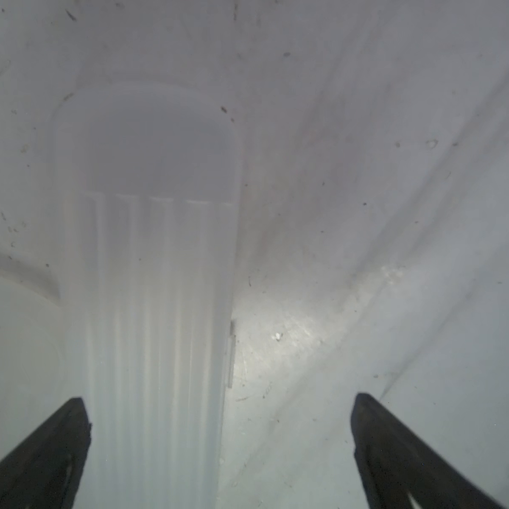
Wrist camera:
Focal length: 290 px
Robot, how far forward along the gripper's axis is the ribbed frosted case located at (146, 149) from your fingertips?
approximately 65mm
What horizontal-and-vertical displacement aligns the gripper with the ribbed frosted case located at (146, 149)?
left by 31mm, up by 69mm
